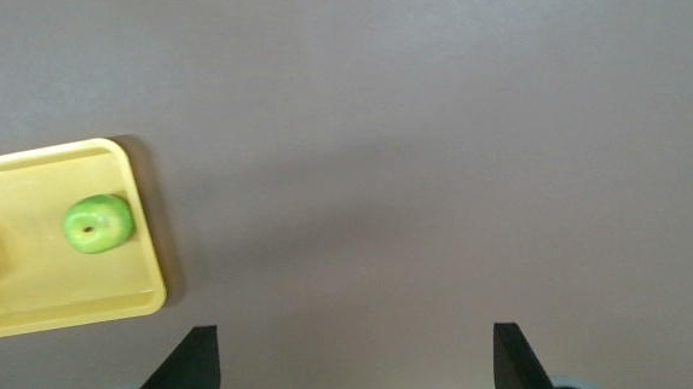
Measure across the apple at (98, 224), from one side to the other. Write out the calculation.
Real span ~ 7.6 cm
Edge pixels: (87, 197), (109, 249)
Apparent span = sqrt((109 - 87)**2 + (249 - 197)**2) = 56 px
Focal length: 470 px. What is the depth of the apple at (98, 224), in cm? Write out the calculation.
Distance = focal length * real span / apparent span = 470 * 7.6 / 56 = 63.8 cm
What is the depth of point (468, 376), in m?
0.709
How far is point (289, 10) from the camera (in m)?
0.613
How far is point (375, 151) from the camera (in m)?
0.645
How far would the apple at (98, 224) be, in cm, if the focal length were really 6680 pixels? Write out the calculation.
Distance = focal length * real span / apparent span = 6680 * 7.6 / 56 = 906.6 cm
